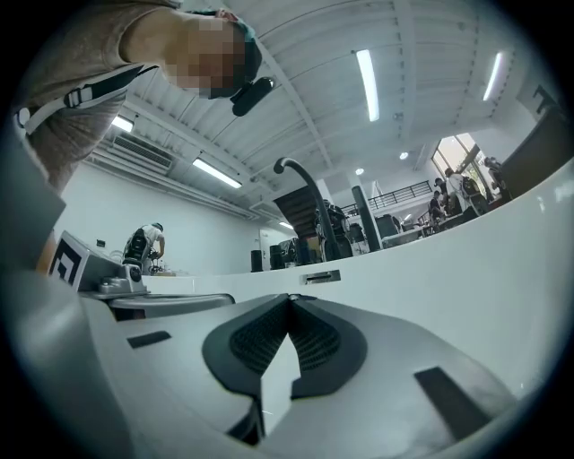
Measured from the camera, the closer of the point at (x=203, y=152) and the point at (x=406, y=160) is the point at (x=203, y=152).
The actual distance between the point at (x=234, y=193) and the point at (x=406, y=160) is close to 5.47 m.
Between the point at (x=372, y=139) and the point at (x=234, y=193), the one that comes first in depth is the point at (x=372, y=139).
The point at (x=399, y=151) has a depth from the camera of 2.26 m.
The camera depth at the point at (x=178, y=254) is 2.56 m.
The 3D distance between the point at (x=372, y=139) and the point at (x=219, y=147) comes to 3.22 m.
As far as I can tell, the point at (x=219, y=147) is 2.24 m from the camera.
From the point at (x=399, y=151) to the point at (x=178, y=254) it is 5.50 m.
